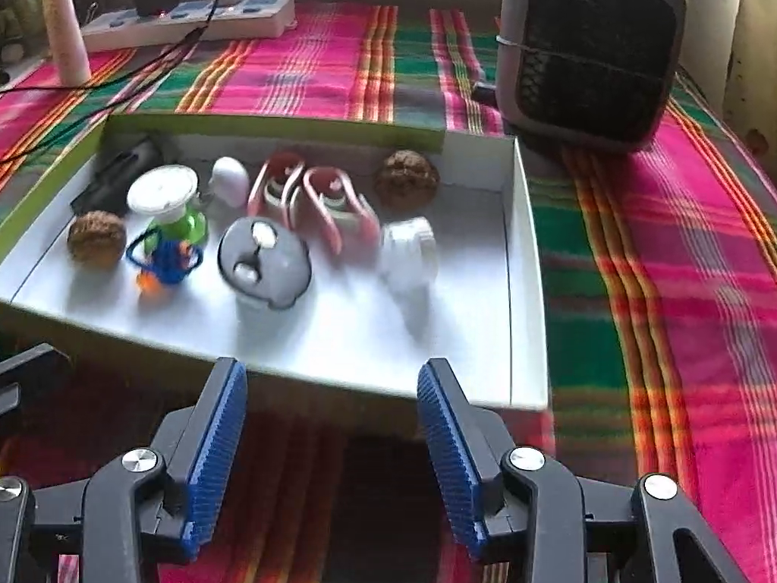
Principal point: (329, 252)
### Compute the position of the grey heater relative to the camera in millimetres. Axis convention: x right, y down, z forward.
(153, -124, 220)

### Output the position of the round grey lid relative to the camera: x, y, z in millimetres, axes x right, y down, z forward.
(-25, 3, 192)

